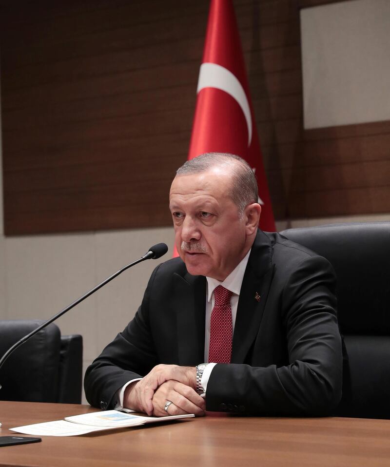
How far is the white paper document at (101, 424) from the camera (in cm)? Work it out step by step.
Edge pixels: (9, 429), (193, 415)
Real size ≈ 37.7 cm
Apparent size = √((193 − 9)² + (429 − 415)²) = 185 px
Focal length ≈ 2080 px
Depth = focal length × real size / apparent size = 2080 × 37.7 / 185 = 423.9 cm
